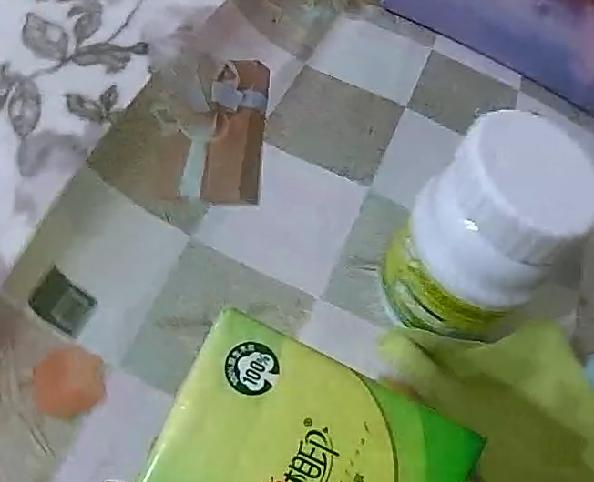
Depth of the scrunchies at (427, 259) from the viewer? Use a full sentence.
No scrunchies in view, so I can't say.

Kindly provide the distance between point (120, 26) and point (311, 68). Use a full sentence.
The distance separating point (120, 26) and point (311, 68) is roughly 119 millimeters.

Is the green tissue pack at (305, 474) set back farther from the camera than point (209, 226)? (yes/no)
no

Please identify which of point (12, 109) and point (426, 195) is nearest the camera. Use a full sentence.
Depth-wise, of point (12, 109) and point (426, 195), the nearer is point (426, 195).

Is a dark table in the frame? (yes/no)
no

